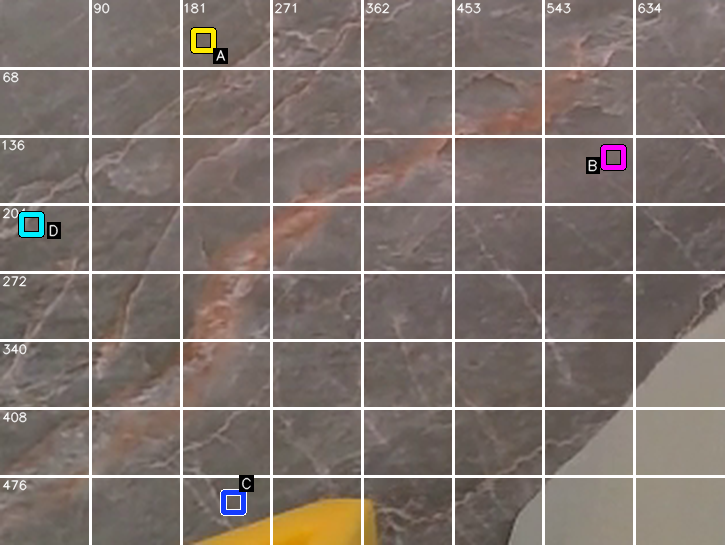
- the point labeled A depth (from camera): 16.1 cm
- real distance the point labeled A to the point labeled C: 7.8 cm
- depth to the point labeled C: 14.0 cm
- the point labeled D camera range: 15.2 cm
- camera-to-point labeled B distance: 15.4 cm
